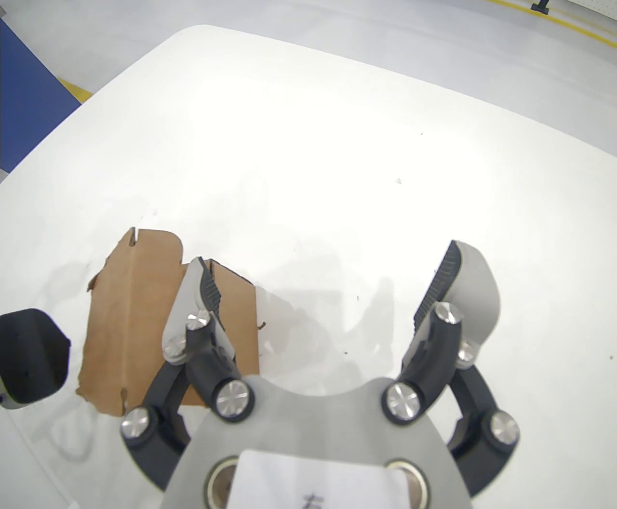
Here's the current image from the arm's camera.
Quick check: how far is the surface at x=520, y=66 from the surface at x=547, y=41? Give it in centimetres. 47.9 centimetres
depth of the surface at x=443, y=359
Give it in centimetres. 6.4 centimetres
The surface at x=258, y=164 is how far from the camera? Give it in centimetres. 28.2 centimetres
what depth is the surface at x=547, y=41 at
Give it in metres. 1.481 metres
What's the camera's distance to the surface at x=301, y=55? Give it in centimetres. 37.1 centimetres
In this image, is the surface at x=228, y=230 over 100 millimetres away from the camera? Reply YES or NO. YES
